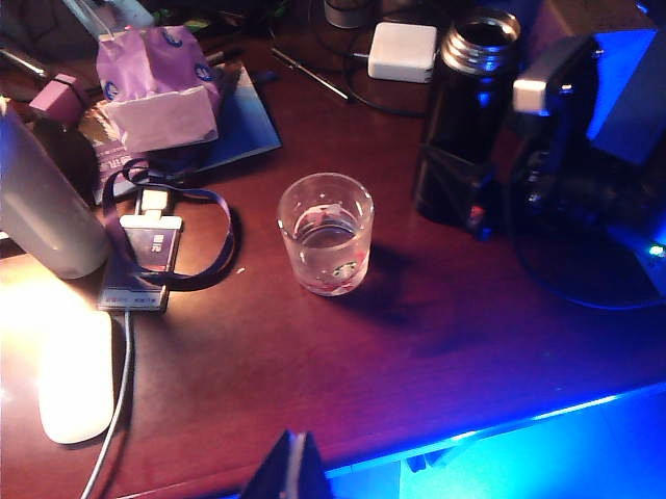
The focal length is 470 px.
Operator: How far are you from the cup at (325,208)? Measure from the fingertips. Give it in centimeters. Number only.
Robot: 34.0
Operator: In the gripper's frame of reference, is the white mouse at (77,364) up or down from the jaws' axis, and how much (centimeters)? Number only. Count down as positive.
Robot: 20.2
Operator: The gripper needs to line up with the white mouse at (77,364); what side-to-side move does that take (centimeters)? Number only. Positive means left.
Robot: 21.8
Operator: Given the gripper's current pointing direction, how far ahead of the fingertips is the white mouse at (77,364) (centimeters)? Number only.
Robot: 24.0
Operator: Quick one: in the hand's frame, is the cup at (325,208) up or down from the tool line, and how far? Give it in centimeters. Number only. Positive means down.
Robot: 9.4
